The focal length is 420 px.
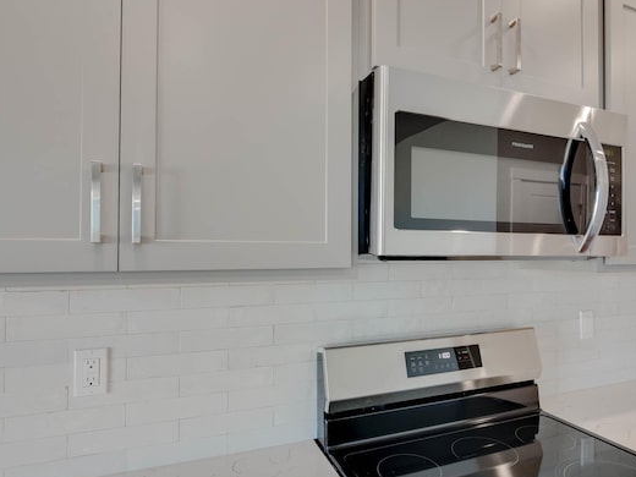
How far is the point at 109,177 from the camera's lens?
77 cm

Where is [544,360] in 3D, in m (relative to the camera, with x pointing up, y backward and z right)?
(-0.44, -1.47, 0.83)

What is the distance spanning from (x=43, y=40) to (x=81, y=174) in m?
0.23

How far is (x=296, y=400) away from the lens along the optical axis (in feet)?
3.78

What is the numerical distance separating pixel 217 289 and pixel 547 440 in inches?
39.8

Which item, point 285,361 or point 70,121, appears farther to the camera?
point 285,361

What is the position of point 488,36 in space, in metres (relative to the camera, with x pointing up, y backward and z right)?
(0.51, -1.04, 0.43)

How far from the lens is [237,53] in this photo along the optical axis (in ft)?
2.82

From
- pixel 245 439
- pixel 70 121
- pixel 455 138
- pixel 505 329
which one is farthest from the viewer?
pixel 505 329

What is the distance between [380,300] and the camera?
1248 millimetres

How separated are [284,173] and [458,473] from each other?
2.70 feet

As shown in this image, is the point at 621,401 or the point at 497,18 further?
the point at 621,401

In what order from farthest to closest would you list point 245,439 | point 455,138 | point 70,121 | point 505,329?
1. point 505,329
2. point 245,439
3. point 455,138
4. point 70,121

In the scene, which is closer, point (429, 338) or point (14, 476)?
point (14, 476)

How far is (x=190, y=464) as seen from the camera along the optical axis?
3.45ft

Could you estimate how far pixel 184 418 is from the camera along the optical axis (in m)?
1.06

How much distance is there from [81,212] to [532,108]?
0.99 meters

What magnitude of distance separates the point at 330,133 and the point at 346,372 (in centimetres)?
62

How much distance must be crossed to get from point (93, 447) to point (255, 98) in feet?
2.85

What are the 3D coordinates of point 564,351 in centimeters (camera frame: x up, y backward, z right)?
(-42, -151, 92)

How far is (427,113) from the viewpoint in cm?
91

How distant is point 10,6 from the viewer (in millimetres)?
732

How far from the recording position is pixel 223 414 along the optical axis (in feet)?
3.58
